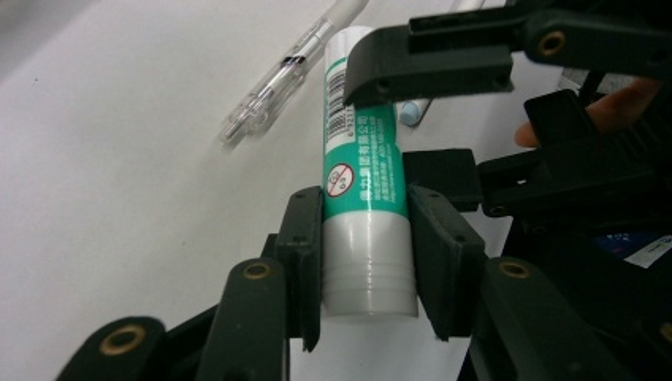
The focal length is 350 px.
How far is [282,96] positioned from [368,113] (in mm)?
116

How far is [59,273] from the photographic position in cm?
14.8

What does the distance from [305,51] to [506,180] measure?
0.425ft

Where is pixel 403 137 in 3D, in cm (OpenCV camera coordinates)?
(3.9, -3.1, 20.1)

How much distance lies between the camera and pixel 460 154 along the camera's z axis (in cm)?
12.8

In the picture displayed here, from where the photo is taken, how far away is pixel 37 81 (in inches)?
6.82

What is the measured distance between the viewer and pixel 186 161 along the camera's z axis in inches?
6.83

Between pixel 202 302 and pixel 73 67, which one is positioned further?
pixel 73 67

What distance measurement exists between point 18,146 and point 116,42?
0.073 metres

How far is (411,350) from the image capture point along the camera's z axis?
0.164 metres

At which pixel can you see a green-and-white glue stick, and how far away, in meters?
(365, 183), 0.083 meters

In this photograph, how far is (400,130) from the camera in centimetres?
20.1

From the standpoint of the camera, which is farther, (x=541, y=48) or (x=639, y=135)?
(x=639, y=135)

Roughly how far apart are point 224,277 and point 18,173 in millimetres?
106

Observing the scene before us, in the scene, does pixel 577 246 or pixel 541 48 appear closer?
pixel 541 48

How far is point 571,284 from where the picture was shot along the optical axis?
0.650 feet

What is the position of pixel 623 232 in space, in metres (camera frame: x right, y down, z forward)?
(0.102, 0.015, 0.121)

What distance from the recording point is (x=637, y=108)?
0.433 ft
